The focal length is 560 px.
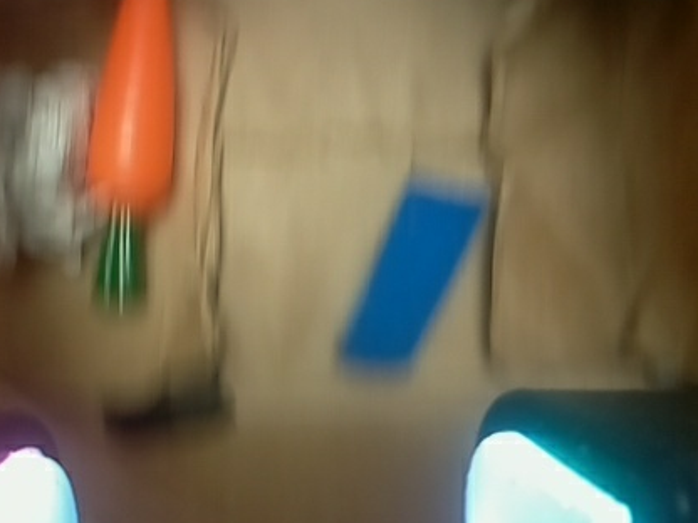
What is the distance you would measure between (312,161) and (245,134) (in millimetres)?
28

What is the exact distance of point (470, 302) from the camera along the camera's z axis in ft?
0.715

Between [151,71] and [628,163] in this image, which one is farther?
[628,163]

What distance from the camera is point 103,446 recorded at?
0.203 meters

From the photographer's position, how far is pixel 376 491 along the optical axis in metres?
0.213

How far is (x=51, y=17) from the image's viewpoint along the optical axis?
19.2 centimetres

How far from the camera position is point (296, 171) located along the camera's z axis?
0.697 feet

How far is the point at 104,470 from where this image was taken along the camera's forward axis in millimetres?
203

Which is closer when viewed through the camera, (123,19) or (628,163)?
(123,19)

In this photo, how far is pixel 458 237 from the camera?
0.676 feet

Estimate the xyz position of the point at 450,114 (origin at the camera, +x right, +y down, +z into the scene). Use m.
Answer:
(0.039, -0.056, 0.218)

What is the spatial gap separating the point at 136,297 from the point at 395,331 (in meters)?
0.096

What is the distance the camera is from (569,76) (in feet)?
0.717

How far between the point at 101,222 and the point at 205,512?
11.8 cm

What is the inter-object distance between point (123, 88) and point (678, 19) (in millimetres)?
198

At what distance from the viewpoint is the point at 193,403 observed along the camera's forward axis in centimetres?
20.6

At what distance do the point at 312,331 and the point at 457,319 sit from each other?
0.054 metres

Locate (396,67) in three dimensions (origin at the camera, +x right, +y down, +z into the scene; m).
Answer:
(0.019, -0.074, 0.216)

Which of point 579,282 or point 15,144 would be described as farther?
point 579,282

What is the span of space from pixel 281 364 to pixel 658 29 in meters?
0.184

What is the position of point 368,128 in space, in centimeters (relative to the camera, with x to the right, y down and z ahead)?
(0.8, -5.1, 21.5)
